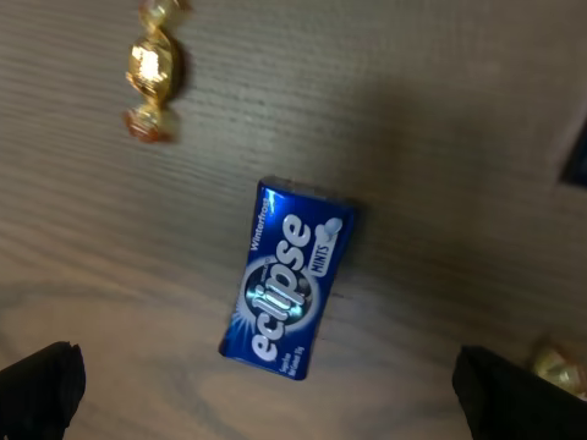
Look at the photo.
- Is the pixel column number of the gold candy located at (152, 71) higher than that of the image's centre column?
= no
- Counting pixel rows from the top of the image, which of the gold candy located at (152, 71) or the blue mint pack has the lower row index?
= the gold candy
- If the items were listed from top to bottom as they appear in the image, would the gold candy located at (152, 71) come after the blue mint pack?
= no
- From the camera's view, would pushing the blue mint pack on its right side make it slide toward the gold candy located at (152, 71)?
= yes
